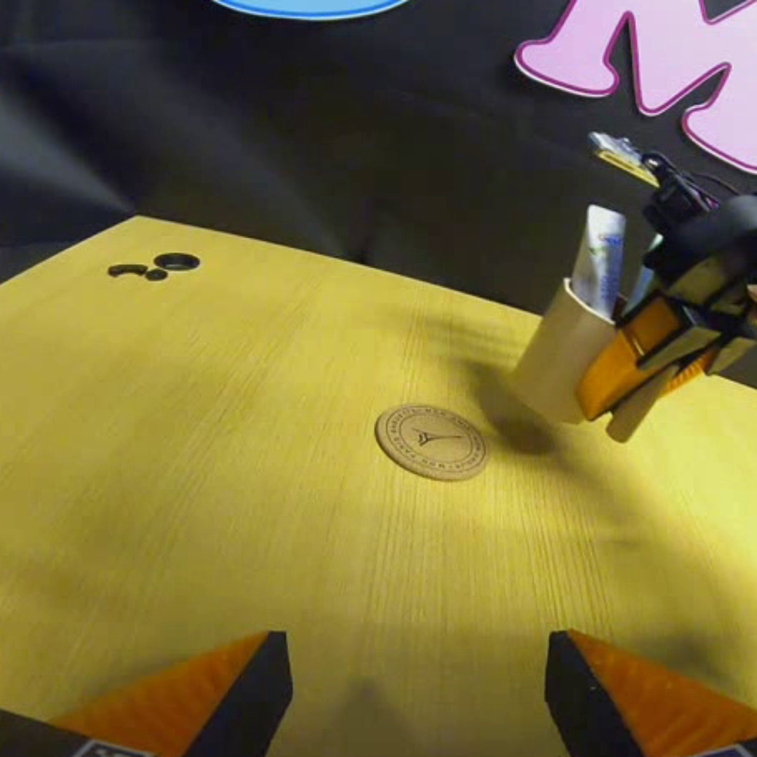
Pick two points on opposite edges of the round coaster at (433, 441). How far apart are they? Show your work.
Real size: about 8.5 cm
Opposite edges: (374, 426), (486, 458)
Size in the image = sqrt((486 - 374)^2 + (458 - 426)^2) = 116 px
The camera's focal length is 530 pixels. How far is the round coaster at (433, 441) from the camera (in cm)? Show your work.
Depth = focal length * real size / size in the image = 530 * 8.5 / 116 = 38.8 cm
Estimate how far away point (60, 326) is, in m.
0.350
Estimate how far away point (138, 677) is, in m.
0.172
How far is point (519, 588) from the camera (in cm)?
28.6
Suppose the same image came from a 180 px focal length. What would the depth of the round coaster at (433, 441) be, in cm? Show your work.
Depth = focal length * real size / size in the image = 180 * 8.5 / 116 = 13.2 cm
